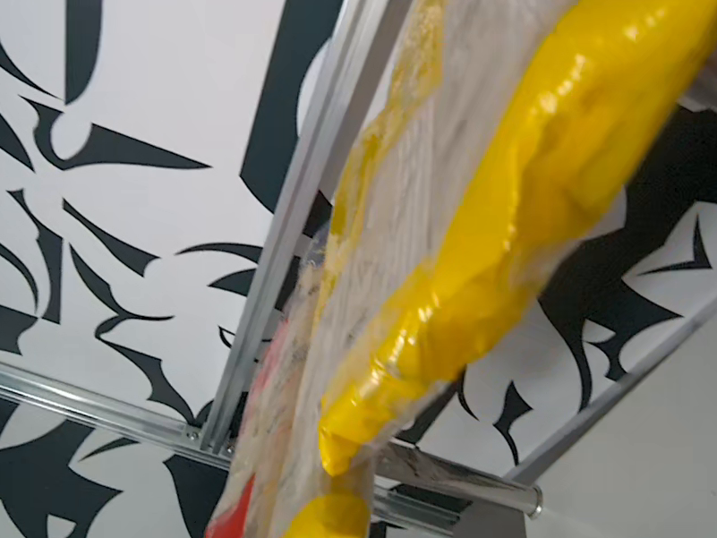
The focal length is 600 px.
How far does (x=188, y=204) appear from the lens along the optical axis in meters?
0.620

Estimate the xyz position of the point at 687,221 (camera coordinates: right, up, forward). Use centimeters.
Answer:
(30.1, 4.0, 54.4)

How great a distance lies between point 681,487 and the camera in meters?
0.446

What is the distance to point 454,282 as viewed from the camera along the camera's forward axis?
0.137m

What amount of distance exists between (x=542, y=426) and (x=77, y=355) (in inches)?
24.86

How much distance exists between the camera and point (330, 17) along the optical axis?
470 mm

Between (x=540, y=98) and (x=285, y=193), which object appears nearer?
(x=540, y=98)

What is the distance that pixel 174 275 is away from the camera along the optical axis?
2.272 feet

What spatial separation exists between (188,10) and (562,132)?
0.443m

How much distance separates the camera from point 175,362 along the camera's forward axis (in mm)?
809

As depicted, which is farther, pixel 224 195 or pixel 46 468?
pixel 46 468

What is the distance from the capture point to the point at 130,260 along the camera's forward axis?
0.687 meters

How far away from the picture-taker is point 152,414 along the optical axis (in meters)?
0.907

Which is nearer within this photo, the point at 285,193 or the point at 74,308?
the point at 285,193

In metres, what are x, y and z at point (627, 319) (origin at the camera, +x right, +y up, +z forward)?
(0.286, -0.051, 0.637)

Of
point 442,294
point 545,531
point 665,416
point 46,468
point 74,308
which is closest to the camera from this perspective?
point 442,294

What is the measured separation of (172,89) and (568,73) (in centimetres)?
48.4

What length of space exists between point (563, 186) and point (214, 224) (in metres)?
0.553

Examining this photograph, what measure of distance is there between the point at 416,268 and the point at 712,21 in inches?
3.54

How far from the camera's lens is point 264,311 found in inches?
26.75

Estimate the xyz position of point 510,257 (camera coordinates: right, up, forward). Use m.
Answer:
(0.031, 0.002, 0.122)

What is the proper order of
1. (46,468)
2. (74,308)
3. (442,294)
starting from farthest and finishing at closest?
(46,468) > (74,308) > (442,294)

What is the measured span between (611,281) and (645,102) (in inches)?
21.63
